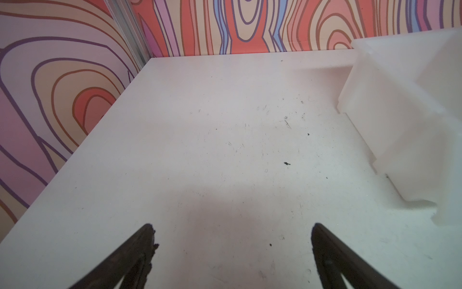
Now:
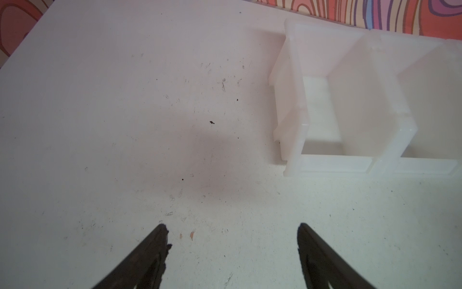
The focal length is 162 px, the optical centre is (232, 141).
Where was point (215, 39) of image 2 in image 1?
[265, 84]
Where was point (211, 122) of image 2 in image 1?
[286, 163]
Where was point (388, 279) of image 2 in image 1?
out of view
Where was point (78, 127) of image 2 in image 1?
[142, 189]
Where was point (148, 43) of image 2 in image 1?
[203, 100]
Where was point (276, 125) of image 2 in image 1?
[371, 155]
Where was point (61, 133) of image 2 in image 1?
[125, 197]
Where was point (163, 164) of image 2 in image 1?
[241, 224]
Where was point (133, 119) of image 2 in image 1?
[197, 172]
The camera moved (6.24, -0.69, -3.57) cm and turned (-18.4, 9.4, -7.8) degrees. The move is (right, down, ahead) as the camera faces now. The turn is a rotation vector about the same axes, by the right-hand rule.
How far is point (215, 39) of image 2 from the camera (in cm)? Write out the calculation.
In image 1: (265, 84)
Lens distortion: small, but non-square pixels can throw off triangulation
Depth by eye ≈ 29.0 cm
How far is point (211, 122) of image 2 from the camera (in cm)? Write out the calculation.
In image 1: (286, 163)
Lens distortion: small
With the camera's turn undone = (286, 163) rotated by (18.4, -9.4, 7.8) degrees = (258, 116)
Parallax in x = 258 - 211 = 47 px
Pixels from centre = 258 - 232 = 26 px
Depth = (focal length · move right - pixels from centre · move ahead) / parallax = (162 · 6.24 - 26 · (-3.57)) / 47 = (1010.88 - (-92.82)) / 47 = 1103.7 / 47 = 23.5 cm
